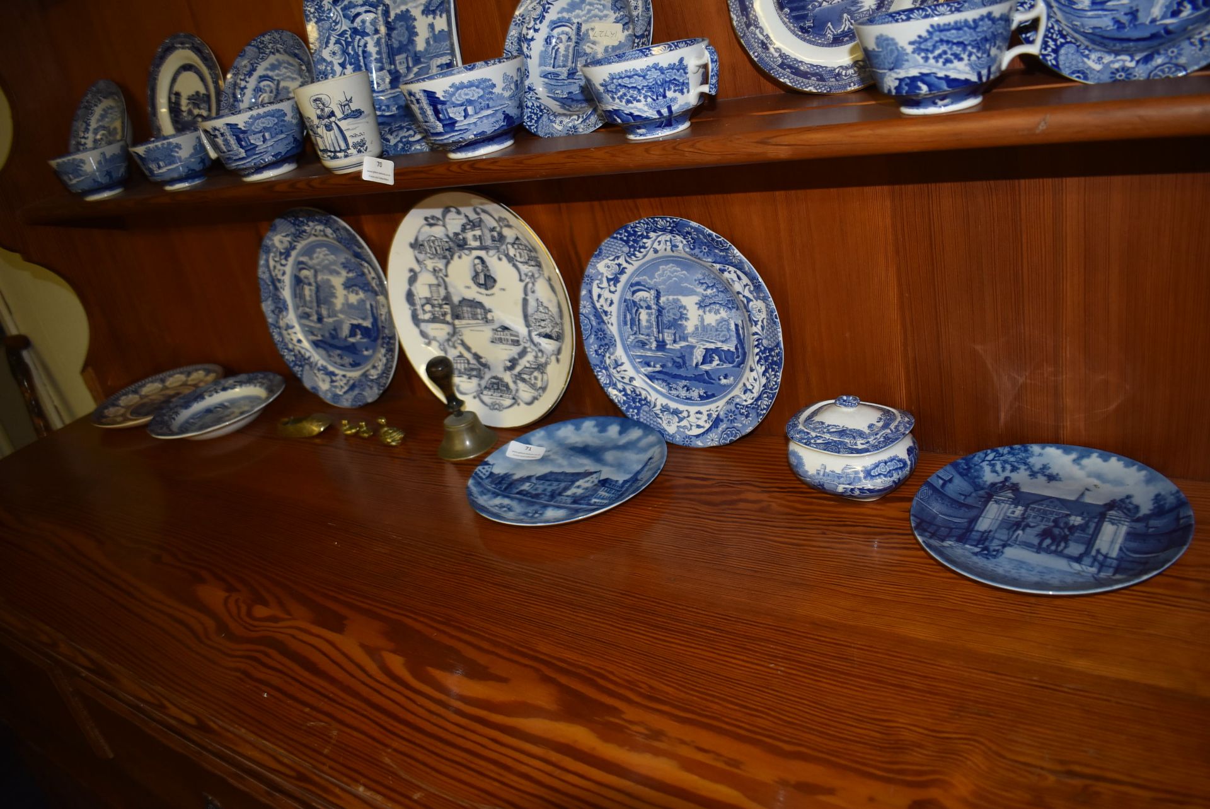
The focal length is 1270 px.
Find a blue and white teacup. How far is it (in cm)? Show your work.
Position in the image: (653, 85)
Edge pixels: (597, 99), (718, 69)
Apparent span = sqrt((718 - 597)^2 + (99 - 69)^2) = 125 px
Real span ≈ 11.4 cm
Distance = focal length * real span / apparent span = 1270 * 11.4 / 125 = 115.8 cm
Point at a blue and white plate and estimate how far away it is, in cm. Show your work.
Position in the image: (1052, 519)
Edge pixels: (911, 511), (1192, 526)
Apparent span = sqrt((1192 - 911)^2 + (526 - 511)^2) = 281 px
Real span ≈ 26.9 cm
Distance = focal length * real span / apparent span = 1270 * 26.9 / 281 = 121.6 cm
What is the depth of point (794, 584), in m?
1.239
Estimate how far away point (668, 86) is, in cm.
114.8
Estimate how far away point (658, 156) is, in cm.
116.1
